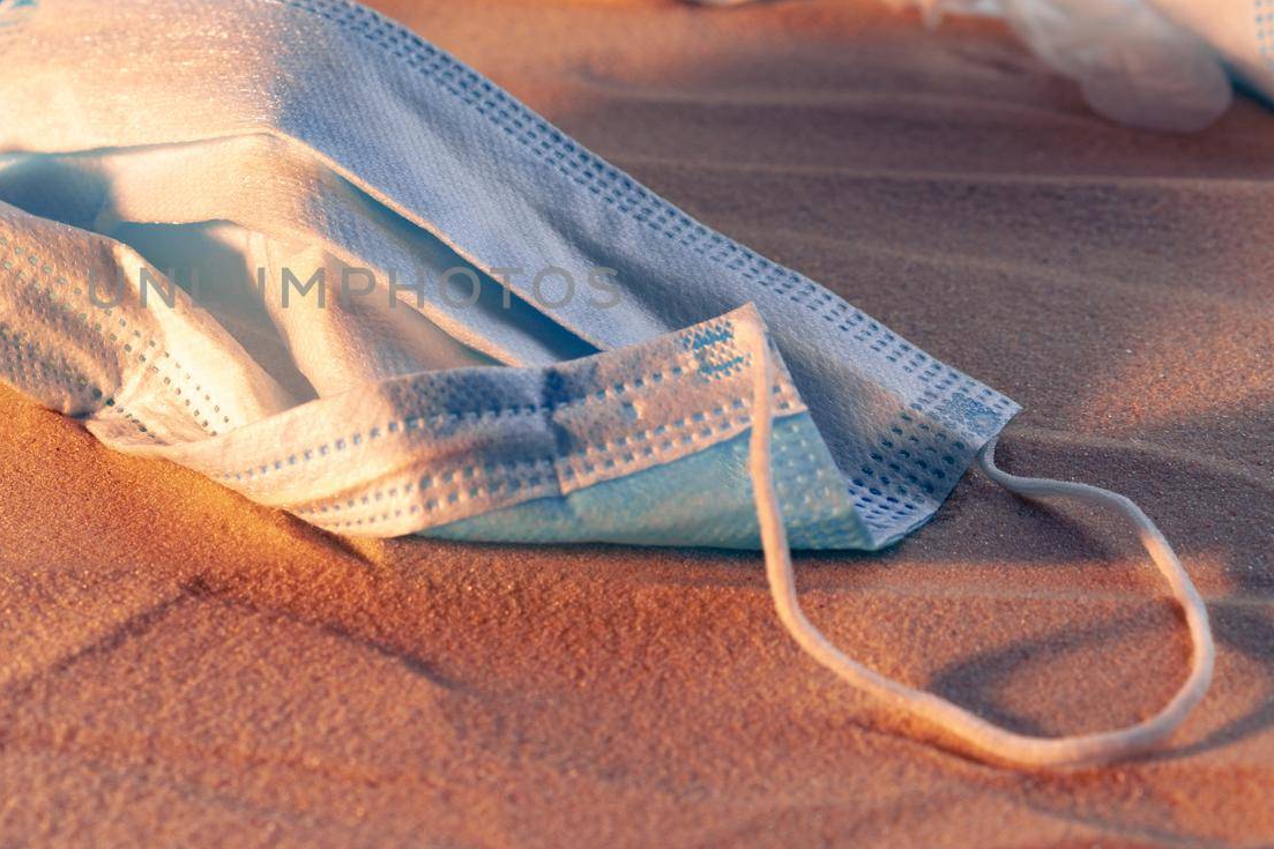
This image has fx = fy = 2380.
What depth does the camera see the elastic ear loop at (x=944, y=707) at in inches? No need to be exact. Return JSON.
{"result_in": 11}
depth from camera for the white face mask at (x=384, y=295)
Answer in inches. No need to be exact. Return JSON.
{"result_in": 12}
